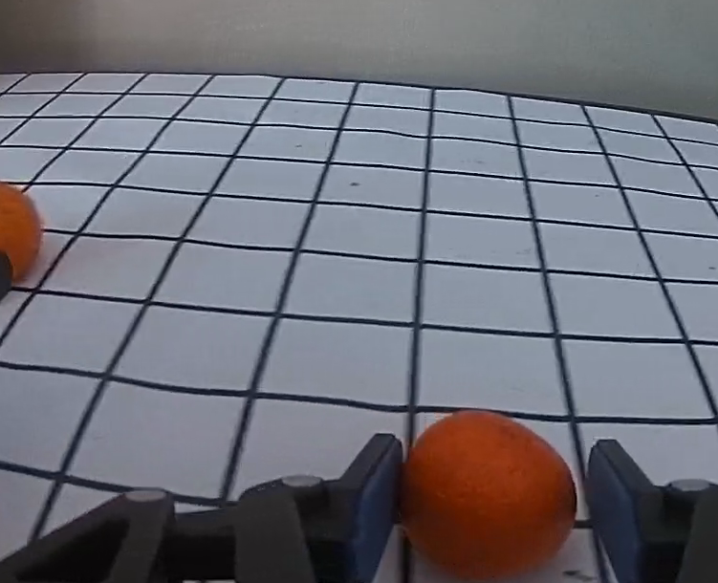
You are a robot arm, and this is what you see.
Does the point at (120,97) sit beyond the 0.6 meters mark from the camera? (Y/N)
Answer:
N.
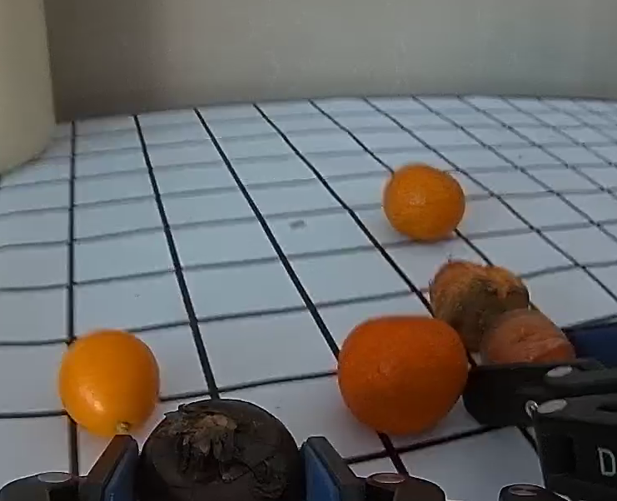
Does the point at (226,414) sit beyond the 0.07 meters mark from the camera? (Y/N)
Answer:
Y.
